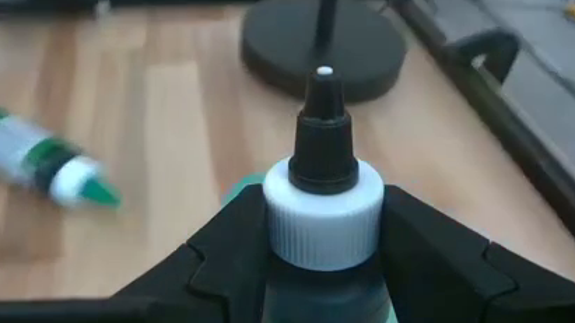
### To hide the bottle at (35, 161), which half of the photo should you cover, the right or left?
Left

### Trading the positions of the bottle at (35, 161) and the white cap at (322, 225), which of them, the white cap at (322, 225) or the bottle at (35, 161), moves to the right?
The bottle

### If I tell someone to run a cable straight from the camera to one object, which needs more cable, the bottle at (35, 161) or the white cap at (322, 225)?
The bottle

